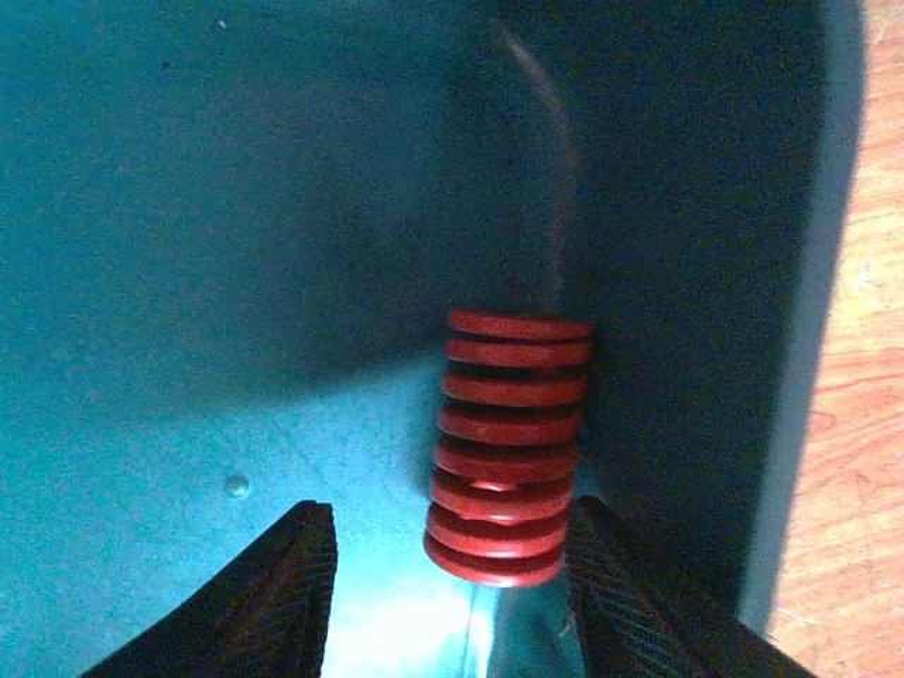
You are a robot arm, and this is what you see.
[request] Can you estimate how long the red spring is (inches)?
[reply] 2.0 inches
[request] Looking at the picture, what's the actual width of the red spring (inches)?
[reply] 1.1 inches
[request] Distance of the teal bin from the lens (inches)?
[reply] 4.6 inches
